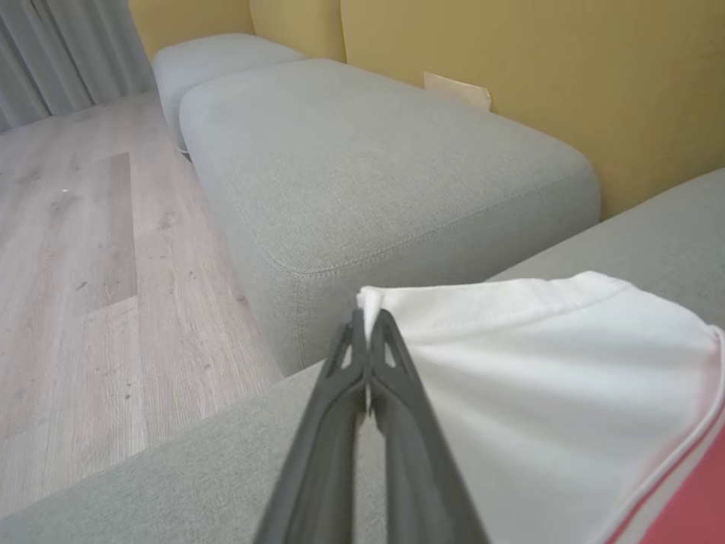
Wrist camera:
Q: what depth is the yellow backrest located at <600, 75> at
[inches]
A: 22.8 in from the camera.
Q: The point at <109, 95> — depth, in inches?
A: Its depth is about 110.7 in.
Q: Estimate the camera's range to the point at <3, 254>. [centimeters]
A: About 121.7 cm.
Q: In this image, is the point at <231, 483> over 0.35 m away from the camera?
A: no
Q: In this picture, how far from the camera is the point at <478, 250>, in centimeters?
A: It's about 50.2 cm away.
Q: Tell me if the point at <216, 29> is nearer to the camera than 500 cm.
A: yes
